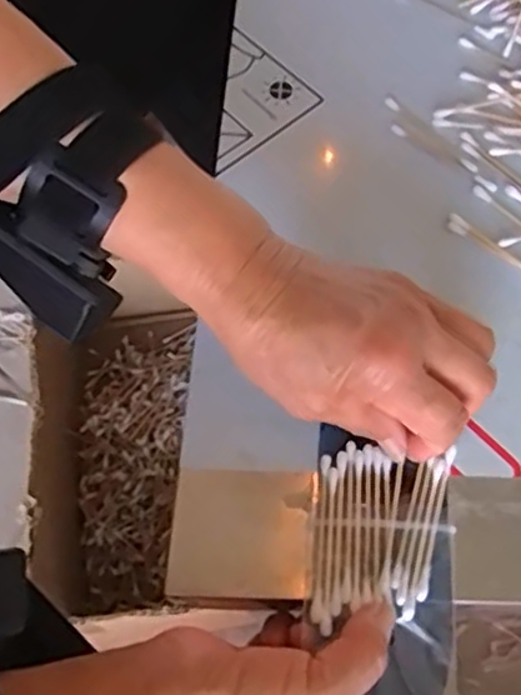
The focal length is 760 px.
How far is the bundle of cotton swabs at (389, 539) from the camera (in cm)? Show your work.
Edges: (327, 454), (327, 637)
True size ≈ 8.2 cm
Apparent size = 637 − 454 = 183 px
Distance = focal length × true size / apparent size = 760 × 8.2 / 183 = 34.1 cm
